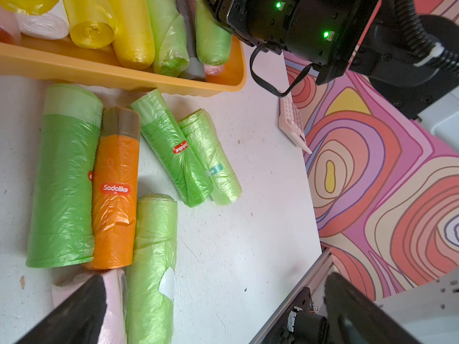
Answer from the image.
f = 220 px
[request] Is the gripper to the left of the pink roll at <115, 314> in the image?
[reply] Nope.
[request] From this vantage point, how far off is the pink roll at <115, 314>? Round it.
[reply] Around 19 centimeters.
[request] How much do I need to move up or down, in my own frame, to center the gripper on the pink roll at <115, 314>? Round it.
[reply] Down 11 centimeters.
